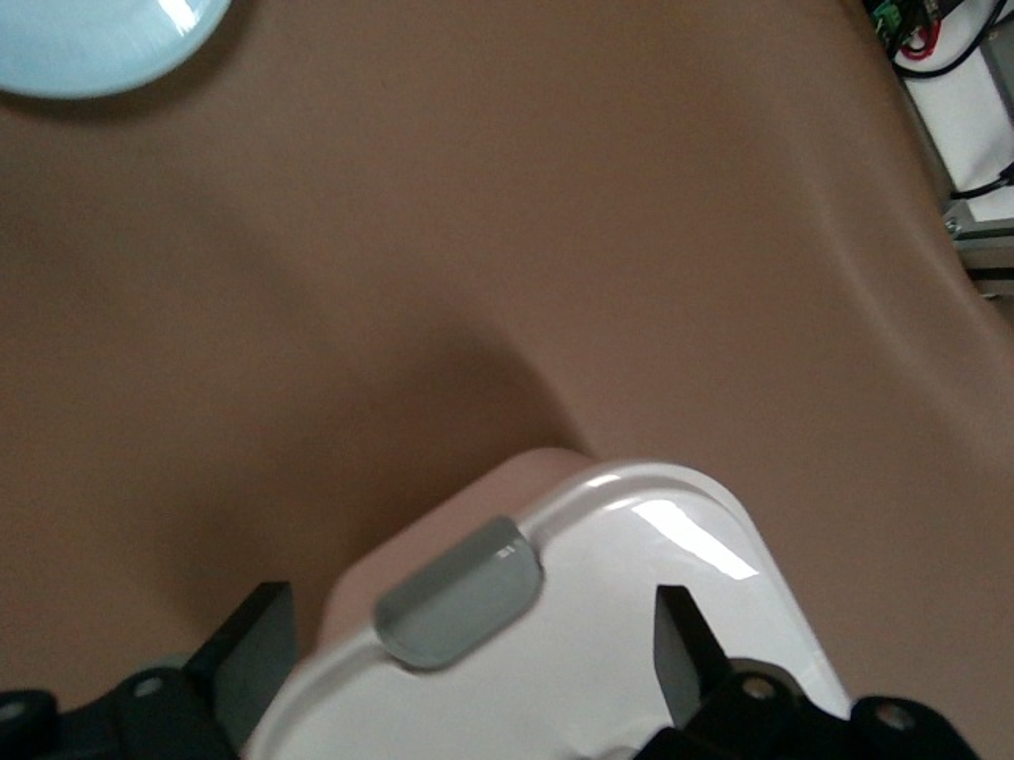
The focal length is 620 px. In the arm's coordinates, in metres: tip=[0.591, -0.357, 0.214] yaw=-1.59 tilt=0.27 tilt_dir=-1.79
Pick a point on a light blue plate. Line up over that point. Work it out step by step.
Light blue plate: at (65, 48)
Spot straight below the gripper: (401, 441)
Offset right in the image: about -0.155 m
Offset up in the image: about 0.211 m
Image right, in the arm's axes = (cos(yaw), sin(yaw)) = (cos(-1.59), sin(-1.59)) = (-0.019, -1.000)
Image up, in the arm's axes = (-sin(yaw), cos(yaw)) = (1.000, -0.019)
Move = offset right * image right + offset up * image up = -0.155 * (-0.019, -1.000) + 0.211 * (1.000, -0.019) = (0.214, 0.151) m
New position = tip + move = (0.591, -0.357) + (0.214, 0.151) = (0.805, -0.206) m
Length of the move = sqrt(0.214^2 + 0.151^2) = 0.262 m
Already lined up (within 0.02 m)? 0.262 >= 0.02, so no
